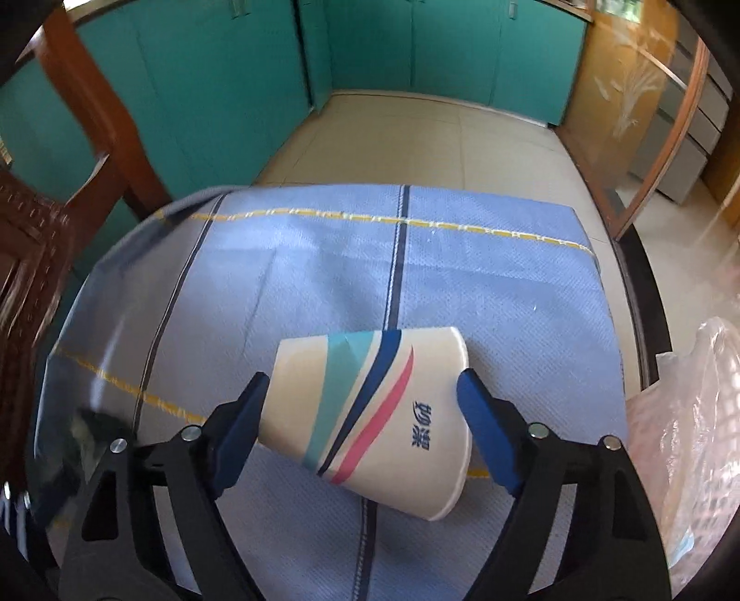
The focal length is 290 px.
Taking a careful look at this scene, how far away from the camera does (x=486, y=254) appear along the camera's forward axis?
17.4 cm

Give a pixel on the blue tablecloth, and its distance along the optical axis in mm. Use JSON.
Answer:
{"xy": [323, 259], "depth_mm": 179}

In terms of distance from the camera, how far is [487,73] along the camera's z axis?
0.974 m

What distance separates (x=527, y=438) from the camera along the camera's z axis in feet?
0.216

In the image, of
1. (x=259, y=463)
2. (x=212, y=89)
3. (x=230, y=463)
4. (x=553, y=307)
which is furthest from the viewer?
(x=212, y=89)

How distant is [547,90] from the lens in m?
0.929

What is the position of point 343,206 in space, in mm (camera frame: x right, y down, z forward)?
(-17, -69, 202)

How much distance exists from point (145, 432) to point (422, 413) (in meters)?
0.171

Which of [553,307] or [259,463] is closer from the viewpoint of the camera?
[259,463]

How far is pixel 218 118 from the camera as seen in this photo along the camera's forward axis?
0.559 m

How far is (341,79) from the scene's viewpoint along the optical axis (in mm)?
1176

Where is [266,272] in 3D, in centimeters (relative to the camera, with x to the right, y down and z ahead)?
(-6.6, -1.8, 17.8)

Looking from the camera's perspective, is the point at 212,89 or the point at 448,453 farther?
the point at 212,89

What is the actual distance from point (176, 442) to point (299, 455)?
44 millimetres

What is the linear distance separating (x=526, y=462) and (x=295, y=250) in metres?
0.172

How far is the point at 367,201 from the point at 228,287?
117 millimetres

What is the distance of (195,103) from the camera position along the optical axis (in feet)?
1.516

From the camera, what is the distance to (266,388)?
0.098m

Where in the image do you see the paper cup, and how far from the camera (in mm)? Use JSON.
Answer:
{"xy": [370, 416], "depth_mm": 97}
